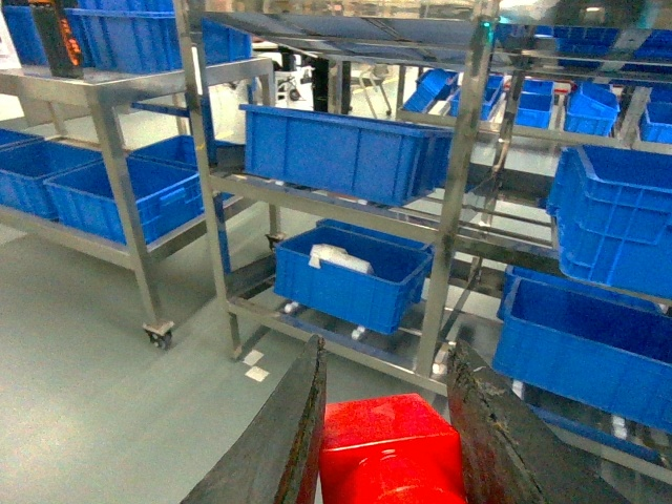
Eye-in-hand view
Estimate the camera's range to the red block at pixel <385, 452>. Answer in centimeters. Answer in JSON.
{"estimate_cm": 8.4}
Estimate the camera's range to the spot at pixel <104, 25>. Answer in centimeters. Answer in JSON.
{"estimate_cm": 127.8}
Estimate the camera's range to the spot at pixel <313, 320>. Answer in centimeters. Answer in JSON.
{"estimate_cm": 136.5}
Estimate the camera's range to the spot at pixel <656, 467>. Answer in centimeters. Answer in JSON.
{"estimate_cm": 87.5}
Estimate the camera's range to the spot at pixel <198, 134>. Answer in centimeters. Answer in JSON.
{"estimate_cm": 104.9}
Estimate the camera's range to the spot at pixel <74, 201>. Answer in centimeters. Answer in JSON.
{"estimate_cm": 138.5}
